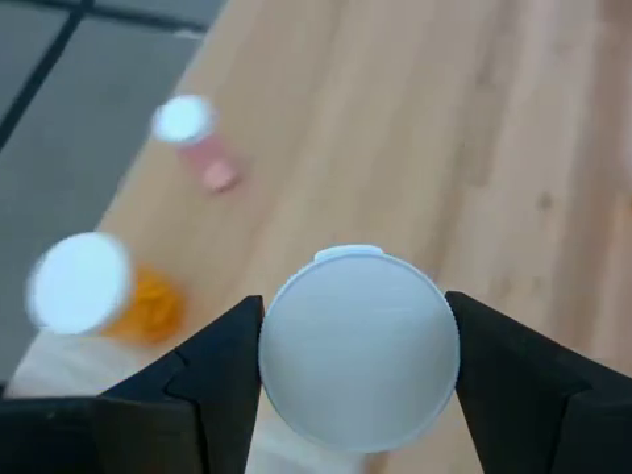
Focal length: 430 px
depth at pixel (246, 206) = 26.1 centimeters
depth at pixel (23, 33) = 170.3 centimeters
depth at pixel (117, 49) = 160.3 centimeters
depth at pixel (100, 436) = 3.9 centimeters
